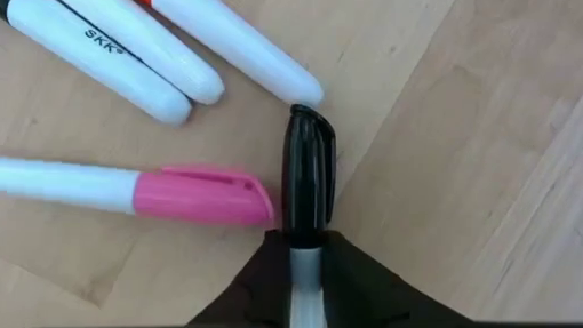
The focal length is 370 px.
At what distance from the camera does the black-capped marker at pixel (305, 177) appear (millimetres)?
93 millimetres
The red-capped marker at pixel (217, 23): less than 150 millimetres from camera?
yep
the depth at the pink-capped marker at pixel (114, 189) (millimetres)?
96 millimetres
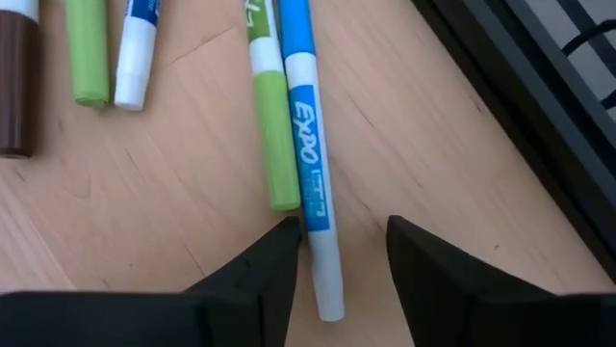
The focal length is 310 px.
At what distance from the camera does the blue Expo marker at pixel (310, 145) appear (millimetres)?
99 millimetres
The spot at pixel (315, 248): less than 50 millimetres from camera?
nope
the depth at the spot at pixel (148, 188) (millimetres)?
102 millimetres
